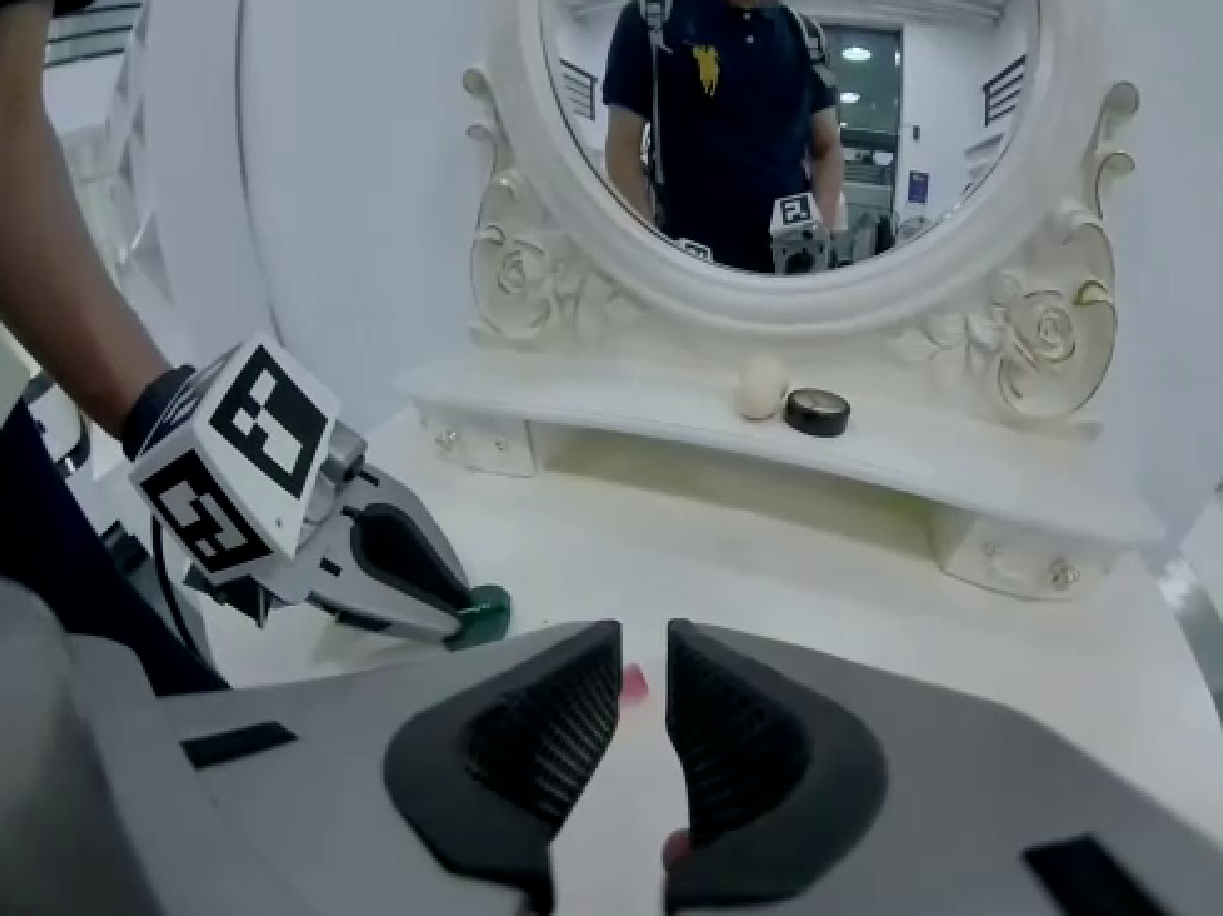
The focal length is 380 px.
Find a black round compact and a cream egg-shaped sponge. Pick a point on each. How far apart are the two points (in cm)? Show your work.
Black round compact: at (821, 409), depth: about 26.3 cm
Cream egg-shaped sponge: at (761, 389), depth: about 27.6 cm
Difference across the image: about 4.5 cm
Depth difference = 27.6 - 26.3 = 1.3 cm
Total distance = sqrt(difference across the image^2 + depth difference^2) = sqrt(4.5^2 + 1.3^2) = 4.7 cm
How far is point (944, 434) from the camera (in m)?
0.27
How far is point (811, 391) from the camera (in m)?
0.29
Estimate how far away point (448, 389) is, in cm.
35.5
